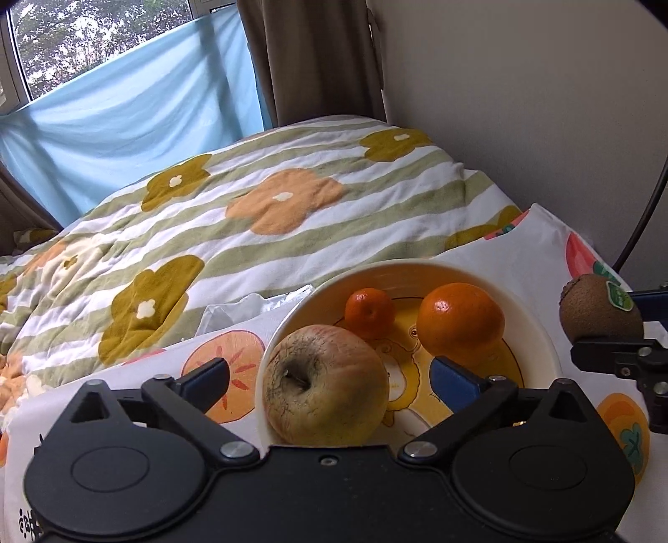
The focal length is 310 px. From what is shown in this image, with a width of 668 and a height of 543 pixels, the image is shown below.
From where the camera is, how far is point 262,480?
0.052 m

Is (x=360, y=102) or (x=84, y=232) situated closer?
(x=84, y=232)

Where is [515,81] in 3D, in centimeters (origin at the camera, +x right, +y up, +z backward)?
(49.7, 55.4, -57.8)

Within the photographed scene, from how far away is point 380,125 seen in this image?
101.5cm

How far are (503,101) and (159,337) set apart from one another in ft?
3.352

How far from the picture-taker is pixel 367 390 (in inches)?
5.89

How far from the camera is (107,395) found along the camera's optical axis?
0.075 metres

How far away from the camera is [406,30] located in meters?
0.821

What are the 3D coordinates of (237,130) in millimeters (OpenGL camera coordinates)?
(-437, 757, -1306)

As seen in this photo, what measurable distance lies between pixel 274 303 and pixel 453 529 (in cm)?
46.3

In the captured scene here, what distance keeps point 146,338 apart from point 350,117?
1.085 m

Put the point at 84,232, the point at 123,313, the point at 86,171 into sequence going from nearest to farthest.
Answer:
the point at 123,313, the point at 84,232, the point at 86,171

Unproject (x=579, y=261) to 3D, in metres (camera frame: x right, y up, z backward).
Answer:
(0.249, 0.027, -0.235)

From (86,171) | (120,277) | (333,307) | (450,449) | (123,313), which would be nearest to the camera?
(450,449)

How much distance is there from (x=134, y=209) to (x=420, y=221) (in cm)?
90.7

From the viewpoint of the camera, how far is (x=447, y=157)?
28.00 inches

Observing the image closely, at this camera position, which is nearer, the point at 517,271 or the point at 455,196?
the point at 517,271

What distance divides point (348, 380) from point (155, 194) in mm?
1043

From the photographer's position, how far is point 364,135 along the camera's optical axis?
96.0cm

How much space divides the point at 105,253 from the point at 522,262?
1003 millimetres

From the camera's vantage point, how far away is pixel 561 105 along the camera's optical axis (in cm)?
49.0

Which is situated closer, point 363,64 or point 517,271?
point 517,271

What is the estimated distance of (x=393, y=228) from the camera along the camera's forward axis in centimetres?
60.1
